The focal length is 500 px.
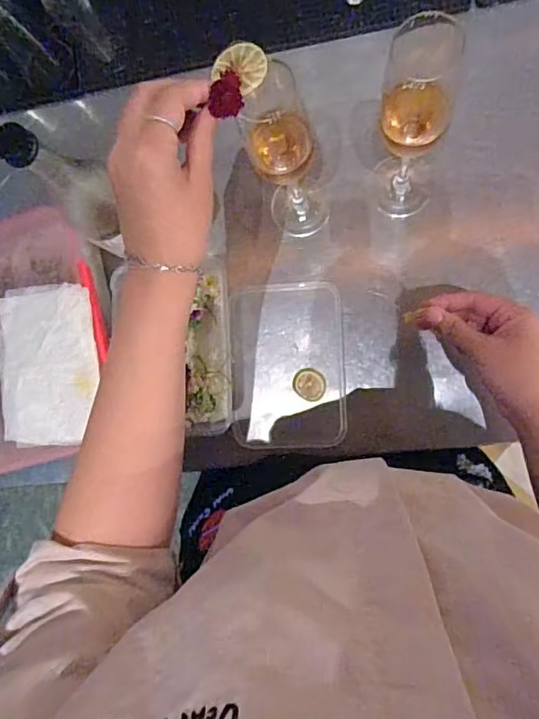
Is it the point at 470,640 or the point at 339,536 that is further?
the point at 339,536

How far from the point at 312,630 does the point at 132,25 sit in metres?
0.673

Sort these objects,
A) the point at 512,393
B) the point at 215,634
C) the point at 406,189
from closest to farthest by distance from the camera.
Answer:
the point at 215,634 < the point at 512,393 < the point at 406,189

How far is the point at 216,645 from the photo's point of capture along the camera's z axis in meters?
0.217

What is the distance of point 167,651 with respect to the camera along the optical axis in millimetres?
222

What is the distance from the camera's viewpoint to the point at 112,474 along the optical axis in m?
0.333

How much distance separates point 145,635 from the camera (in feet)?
0.767

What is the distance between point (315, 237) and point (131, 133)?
0.283 meters

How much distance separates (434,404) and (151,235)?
345 mm

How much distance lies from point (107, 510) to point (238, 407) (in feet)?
0.796

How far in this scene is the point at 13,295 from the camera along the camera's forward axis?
0.502 meters

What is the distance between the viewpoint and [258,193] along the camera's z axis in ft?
1.847

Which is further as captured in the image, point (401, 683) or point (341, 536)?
point (341, 536)

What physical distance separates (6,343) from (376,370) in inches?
14.91

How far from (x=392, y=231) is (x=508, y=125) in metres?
0.154

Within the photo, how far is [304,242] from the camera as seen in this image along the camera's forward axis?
554 millimetres

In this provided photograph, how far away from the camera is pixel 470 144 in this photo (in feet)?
1.708

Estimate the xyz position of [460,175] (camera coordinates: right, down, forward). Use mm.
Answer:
(199, -192, 525)

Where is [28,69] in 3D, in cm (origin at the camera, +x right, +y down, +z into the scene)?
(-28.4, -34.1, 59.2)

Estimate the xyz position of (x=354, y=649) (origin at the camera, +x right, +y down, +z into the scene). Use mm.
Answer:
(36, 124, 215)

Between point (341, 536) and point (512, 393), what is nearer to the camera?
point (341, 536)

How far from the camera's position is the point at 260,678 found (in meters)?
0.200

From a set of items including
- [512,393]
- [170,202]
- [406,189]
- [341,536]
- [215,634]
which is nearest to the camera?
[215,634]
